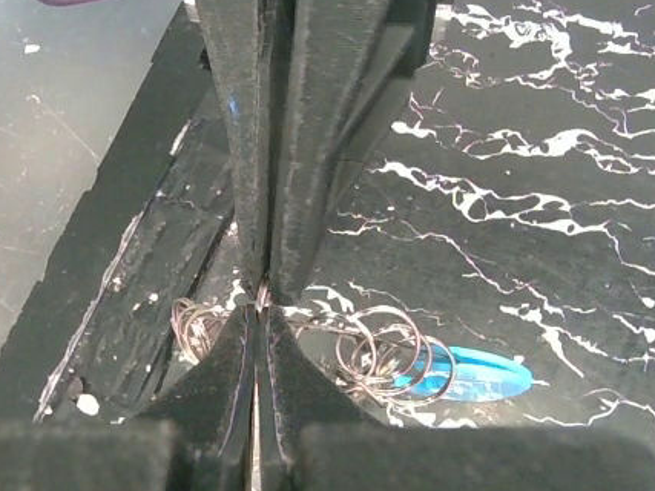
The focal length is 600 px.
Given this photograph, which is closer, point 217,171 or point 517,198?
point 517,198

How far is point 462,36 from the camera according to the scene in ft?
1.569

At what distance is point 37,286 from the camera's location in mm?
453

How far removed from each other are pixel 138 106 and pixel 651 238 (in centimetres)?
39.4

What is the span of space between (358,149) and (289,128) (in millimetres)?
39

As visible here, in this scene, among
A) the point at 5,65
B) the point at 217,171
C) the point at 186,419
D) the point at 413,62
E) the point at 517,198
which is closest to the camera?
the point at 186,419

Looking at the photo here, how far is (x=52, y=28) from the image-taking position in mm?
524

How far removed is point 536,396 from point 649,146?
19.2 cm

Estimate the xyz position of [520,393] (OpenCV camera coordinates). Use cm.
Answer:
(12.3, 9.5, 40.0)

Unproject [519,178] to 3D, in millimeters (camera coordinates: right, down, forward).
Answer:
(134, -47, 441)

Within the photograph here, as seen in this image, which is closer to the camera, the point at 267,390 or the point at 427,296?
the point at 267,390

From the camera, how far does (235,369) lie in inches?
3.93

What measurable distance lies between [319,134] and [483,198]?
326 mm

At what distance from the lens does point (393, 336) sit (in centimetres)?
41.5

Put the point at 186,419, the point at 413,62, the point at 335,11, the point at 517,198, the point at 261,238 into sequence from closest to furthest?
the point at 186,419 < the point at 335,11 < the point at 261,238 < the point at 413,62 < the point at 517,198

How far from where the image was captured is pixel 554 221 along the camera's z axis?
0.430m

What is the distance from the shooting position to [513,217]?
0.433 meters

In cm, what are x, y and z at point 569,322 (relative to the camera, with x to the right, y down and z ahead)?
(15.7, 5.1, 41.0)

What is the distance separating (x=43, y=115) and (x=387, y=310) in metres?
0.335

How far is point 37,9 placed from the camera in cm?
53.2

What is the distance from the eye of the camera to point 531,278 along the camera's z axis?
420mm

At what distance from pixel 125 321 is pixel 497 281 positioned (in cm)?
27.0

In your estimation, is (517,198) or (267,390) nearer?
(267,390)
